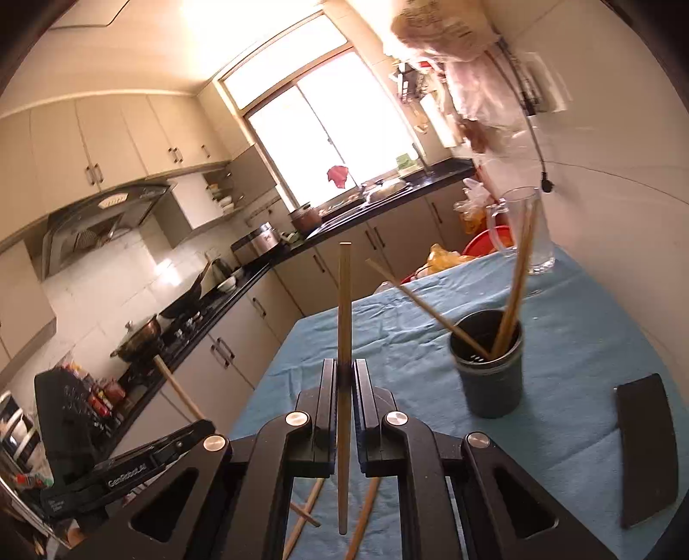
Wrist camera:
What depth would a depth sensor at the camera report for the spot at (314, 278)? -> around 1.75 meters
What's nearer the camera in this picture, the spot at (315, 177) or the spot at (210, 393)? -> the spot at (210, 393)
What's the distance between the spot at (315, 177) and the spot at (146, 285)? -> around 1.53 meters
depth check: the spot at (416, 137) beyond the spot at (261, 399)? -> yes
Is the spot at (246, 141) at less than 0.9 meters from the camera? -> no
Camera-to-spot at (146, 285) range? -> around 1.39 meters
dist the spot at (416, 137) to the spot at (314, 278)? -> around 1.25 meters
